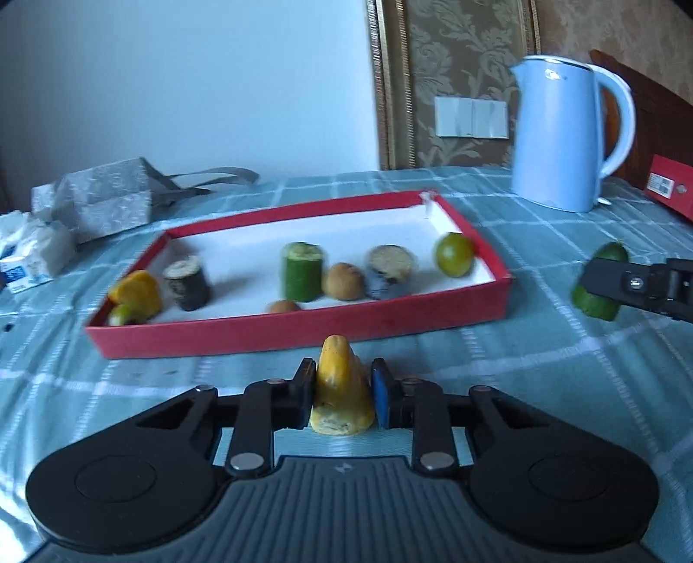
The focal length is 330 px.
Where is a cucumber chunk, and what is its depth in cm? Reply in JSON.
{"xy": [302, 272], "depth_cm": 24.0}
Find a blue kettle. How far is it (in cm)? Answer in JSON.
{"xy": [563, 139], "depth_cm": 34.7}
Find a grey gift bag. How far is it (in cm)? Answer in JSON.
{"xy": [108, 204], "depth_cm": 43.5}
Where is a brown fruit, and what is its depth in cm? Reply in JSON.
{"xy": [344, 282], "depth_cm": 23.4}
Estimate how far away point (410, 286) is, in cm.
25.2
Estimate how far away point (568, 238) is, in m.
0.31
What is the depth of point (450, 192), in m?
0.45
